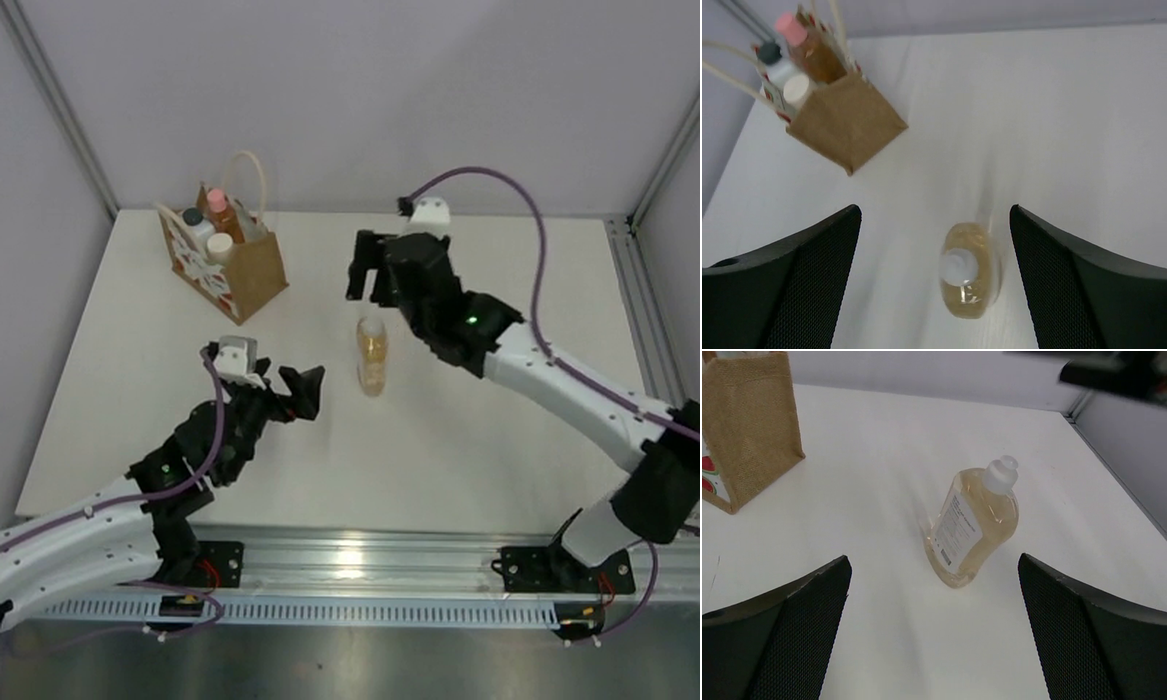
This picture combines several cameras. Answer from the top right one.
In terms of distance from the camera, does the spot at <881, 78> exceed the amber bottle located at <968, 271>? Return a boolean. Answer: true
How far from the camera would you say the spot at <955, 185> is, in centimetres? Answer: That's 44.3 cm.
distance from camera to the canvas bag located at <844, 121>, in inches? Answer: 17.0 in, roughly.
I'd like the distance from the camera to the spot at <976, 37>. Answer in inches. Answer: Maybe 20.8 in.
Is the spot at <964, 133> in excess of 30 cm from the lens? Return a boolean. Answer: true
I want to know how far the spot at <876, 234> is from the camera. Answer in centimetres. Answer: Looks like 45.4 cm.
